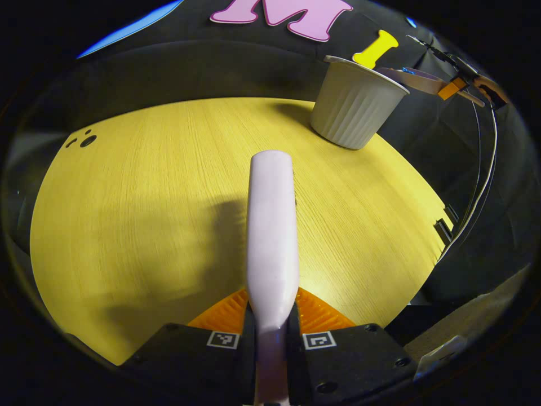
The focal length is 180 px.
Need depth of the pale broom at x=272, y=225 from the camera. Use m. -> 0.125 m
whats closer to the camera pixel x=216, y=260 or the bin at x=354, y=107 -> pixel x=216, y=260
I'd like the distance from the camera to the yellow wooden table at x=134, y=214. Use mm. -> 200 mm
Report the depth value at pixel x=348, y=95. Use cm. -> 30.2 cm
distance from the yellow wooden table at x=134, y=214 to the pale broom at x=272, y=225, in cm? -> 20.6 cm
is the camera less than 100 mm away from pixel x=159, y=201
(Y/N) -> N
